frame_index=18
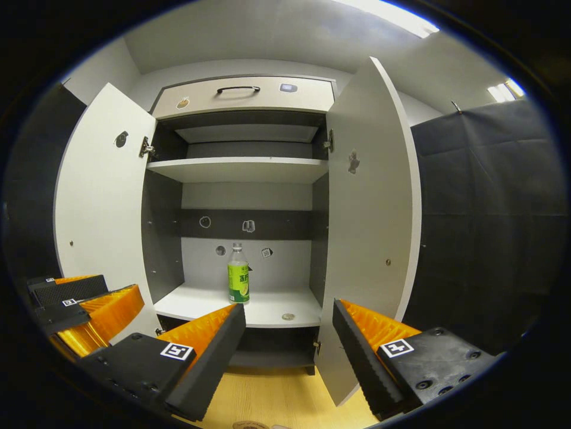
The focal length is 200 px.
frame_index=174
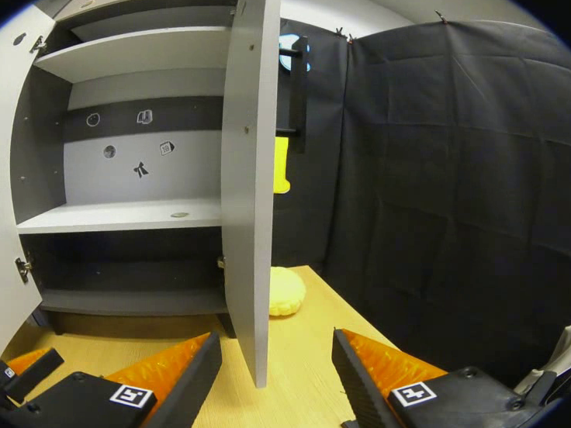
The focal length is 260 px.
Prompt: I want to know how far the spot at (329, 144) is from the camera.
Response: 1.118m

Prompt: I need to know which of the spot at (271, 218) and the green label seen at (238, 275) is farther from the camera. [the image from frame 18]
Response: the spot at (271, 218)

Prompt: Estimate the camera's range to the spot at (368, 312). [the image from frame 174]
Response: 1.033m

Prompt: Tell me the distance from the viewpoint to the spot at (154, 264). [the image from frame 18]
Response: 0.431m

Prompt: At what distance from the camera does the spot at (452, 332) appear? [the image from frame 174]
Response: 0.680m

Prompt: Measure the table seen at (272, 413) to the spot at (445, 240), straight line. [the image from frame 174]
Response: 0.798m

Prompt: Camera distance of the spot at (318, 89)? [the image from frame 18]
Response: 0.413m

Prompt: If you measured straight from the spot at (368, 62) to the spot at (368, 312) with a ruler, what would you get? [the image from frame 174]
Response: 1.382m

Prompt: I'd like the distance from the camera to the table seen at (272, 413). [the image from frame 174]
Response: 0.313m

